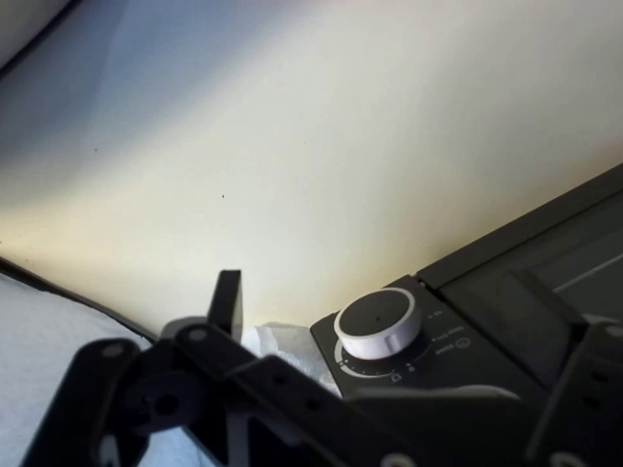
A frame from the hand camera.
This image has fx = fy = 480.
**Question:** Quick one: depth of the spot at (457, 327)? Reply in plain English.
**Answer:** Judging by eye, the spot at (457, 327) is 23.0 centimeters from the camera.

**Question:** Looking at this photo, what's the depth of the spot at (612, 206)? Reply in plain English.
**Answer:** The distance between the lens and the spot at (612, 206) is 27.3 centimeters.

**Question:** What's the distance from my viewpoint to the spot at (350, 305)? Reply in plain English.
**Answer:** The spot at (350, 305) appears at a camera distance of 25.0 centimeters.

**Question:** Checking: how far is the spot at (600, 38) from my camera right now? Reply in plain English.
**Answer:** Seen from the camera, the spot at (600, 38) lies at a depth of 29.4 centimeters.

**Question:** How far into the scene is the spot at (328, 393), counting from the camera? Reply in plain English.
**Answer:** Along the camera's viewing axis, the spot at (328, 393) is 9.0 centimeters out.

**Question:** Give me the range from the camera to the spot at (208, 126). Reply in plain English.
**Answer:** The photo places the spot at (208, 126) at a depth of 27.0 centimeters.

